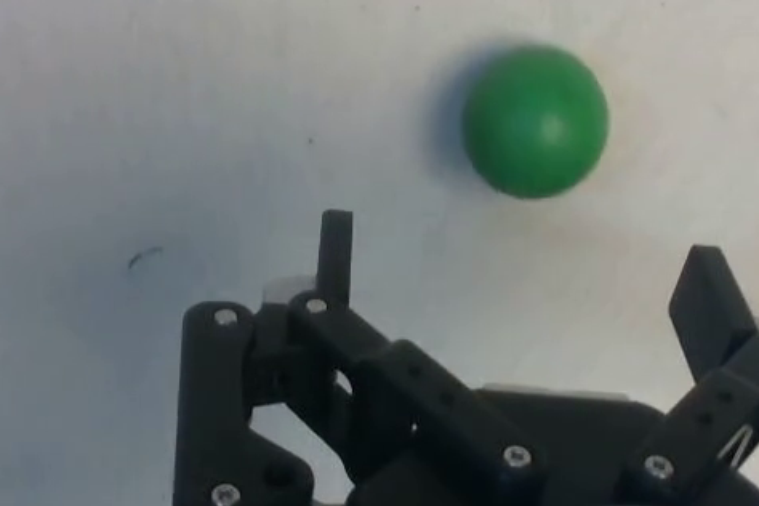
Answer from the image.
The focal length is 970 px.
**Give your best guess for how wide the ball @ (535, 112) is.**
42 millimetres

